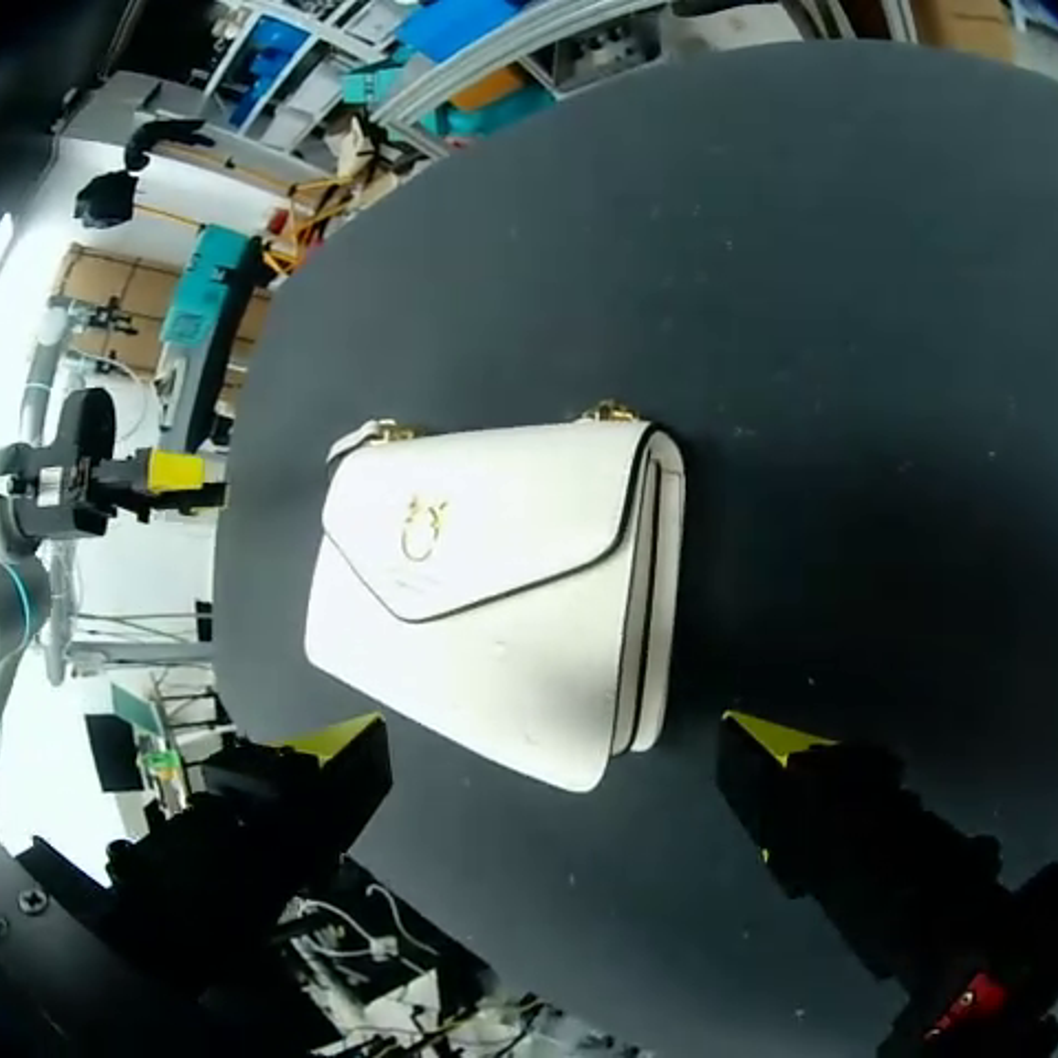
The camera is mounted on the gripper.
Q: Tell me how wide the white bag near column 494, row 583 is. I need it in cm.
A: 13.2 cm
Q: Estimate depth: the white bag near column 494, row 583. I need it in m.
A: 0.167 m
